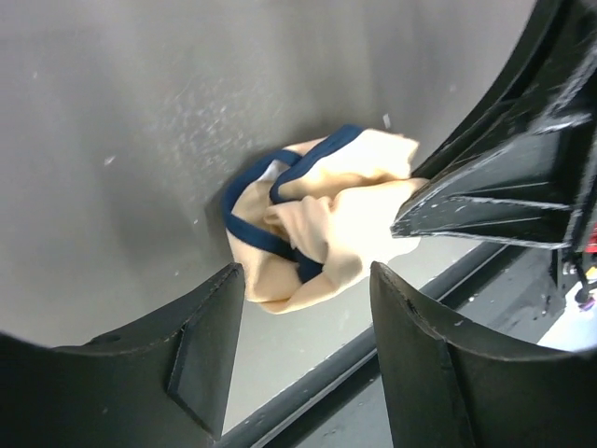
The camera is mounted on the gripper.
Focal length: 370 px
The distance between the lens and point (297, 231) is 15.2cm.
Point (63, 219) lies at roughly 12.6cm from the camera.
The difference in camera distance, point (447, 81) minus point (216, 351), is 12.1cm.
Of point (154, 42) and point (265, 85), the one in front from the camera's view is point (154, 42).
From the lens, point (572, 26) is about 11.9cm away.
The vector from point (265, 85) to point (572, 26) has a length of 11.3cm.
